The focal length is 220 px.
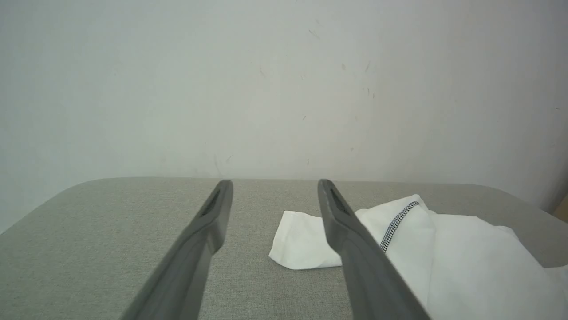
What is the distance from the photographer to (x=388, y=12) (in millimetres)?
491

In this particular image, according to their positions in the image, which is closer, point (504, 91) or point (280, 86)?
point (280, 86)

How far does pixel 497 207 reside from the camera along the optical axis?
1.408ft

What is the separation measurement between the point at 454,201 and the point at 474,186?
0.508ft

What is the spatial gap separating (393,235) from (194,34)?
0.529 metres

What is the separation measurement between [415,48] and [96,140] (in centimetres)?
84.0

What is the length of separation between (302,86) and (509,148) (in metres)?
0.743

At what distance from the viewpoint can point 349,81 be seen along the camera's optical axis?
552 mm

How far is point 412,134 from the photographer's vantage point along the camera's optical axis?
0.635 meters

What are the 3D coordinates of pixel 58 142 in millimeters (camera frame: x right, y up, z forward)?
(-573, 32, 535)

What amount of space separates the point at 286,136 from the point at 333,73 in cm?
19.8

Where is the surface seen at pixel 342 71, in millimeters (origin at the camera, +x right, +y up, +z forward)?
(150, 208, 539)

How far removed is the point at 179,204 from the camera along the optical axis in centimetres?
36.5

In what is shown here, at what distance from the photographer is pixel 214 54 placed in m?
0.494

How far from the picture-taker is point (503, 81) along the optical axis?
1.948 ft

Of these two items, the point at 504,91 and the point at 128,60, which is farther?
the point at 504,91

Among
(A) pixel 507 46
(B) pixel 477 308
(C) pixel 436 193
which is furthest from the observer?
(A) pixel 507 46

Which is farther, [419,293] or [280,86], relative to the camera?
[280,86]

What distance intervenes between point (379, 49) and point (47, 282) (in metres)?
0.700

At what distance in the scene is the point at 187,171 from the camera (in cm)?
60.7

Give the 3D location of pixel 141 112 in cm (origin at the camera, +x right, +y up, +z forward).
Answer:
(-34.6, 10.6, 53.0)

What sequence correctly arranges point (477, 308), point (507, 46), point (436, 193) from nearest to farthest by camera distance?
point (477, 308) → point (436, 193) → point (507, 46)

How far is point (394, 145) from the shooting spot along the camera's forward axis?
25.37 inches
